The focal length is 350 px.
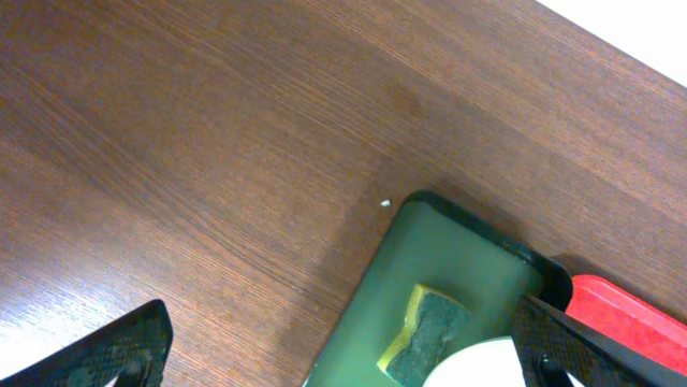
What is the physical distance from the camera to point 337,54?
0.379 m

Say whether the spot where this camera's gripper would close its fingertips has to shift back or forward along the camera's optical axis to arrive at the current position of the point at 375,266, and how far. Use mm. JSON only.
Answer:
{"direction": "forward", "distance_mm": 263}

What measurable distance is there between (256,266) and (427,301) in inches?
7.03

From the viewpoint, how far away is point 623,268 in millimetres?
379

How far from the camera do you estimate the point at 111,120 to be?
0.355 m

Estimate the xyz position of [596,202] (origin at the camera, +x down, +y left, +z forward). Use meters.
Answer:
(0.009, -0.280, 0.384)

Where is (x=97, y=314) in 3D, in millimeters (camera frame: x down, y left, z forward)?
(117, 242, 337)

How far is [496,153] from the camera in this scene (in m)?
0.381

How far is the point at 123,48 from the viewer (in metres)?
0.363

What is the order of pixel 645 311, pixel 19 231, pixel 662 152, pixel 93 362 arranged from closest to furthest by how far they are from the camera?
pixel 93 362
pixel 19 231
pixel 645 311
pixel 662 152

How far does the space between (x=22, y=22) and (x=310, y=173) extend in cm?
33.7

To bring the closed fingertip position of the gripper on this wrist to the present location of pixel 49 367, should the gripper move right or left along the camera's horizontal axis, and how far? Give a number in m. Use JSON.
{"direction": "left", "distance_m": 0.051}

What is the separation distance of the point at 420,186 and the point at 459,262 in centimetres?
9.0

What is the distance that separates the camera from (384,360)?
0.348 meters

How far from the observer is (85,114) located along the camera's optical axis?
35.4cm

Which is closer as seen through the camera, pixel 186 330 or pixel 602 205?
pixel 186 330

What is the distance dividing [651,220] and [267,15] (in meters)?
0.482

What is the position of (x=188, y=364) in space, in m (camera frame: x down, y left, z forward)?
(0.167, 0.153, 0.340)

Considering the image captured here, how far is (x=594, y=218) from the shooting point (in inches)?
15.04

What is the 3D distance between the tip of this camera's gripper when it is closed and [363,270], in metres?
0.269

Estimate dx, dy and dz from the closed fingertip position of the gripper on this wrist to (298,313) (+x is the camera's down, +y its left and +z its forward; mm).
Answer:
(86, 45, 256)

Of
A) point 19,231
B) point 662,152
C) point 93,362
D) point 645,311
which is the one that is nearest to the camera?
point 93,362

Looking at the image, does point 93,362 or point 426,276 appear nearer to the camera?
point 93,362

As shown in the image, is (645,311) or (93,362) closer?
(93,362)

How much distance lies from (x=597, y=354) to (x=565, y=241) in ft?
1.202

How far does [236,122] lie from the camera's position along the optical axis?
0.364m

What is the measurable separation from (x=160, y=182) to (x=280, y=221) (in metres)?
0.128
